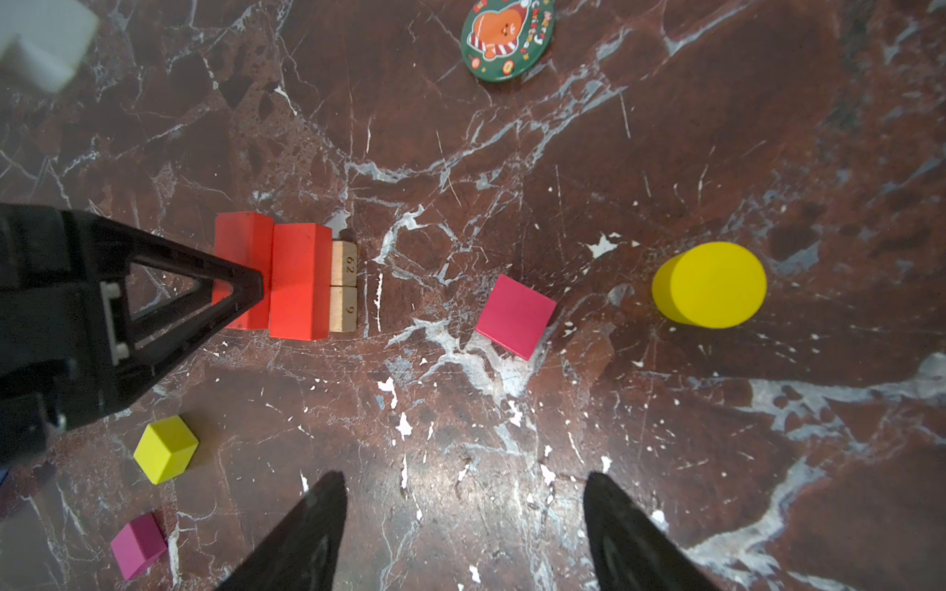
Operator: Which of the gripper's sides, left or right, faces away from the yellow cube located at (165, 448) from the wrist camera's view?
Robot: right
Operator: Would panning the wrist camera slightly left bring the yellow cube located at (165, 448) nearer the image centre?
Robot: yes
